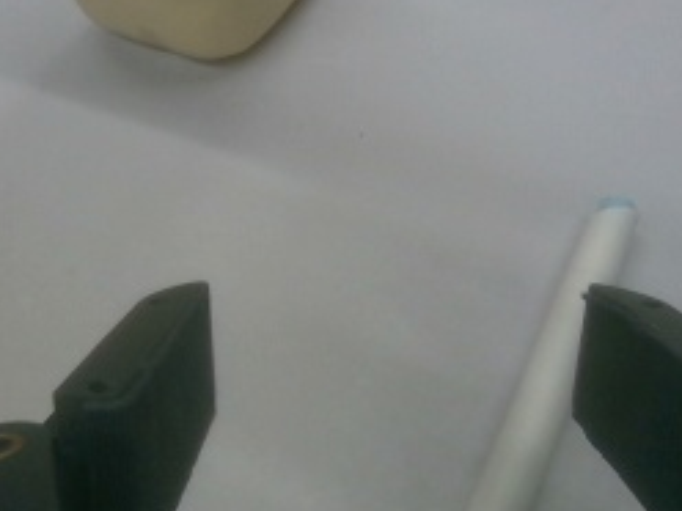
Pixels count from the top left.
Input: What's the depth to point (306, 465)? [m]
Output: The depth is 0.15 metres.
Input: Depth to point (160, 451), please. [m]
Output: Roughly 0.07 metres from the viewpoint.
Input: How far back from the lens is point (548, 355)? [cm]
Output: About 15 centimetres from the camera.
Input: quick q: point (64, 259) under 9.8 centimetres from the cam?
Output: No
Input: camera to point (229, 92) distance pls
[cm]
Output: 22 centimetres from the camera.
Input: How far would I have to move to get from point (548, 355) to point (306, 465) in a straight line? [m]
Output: ~0.07 metres
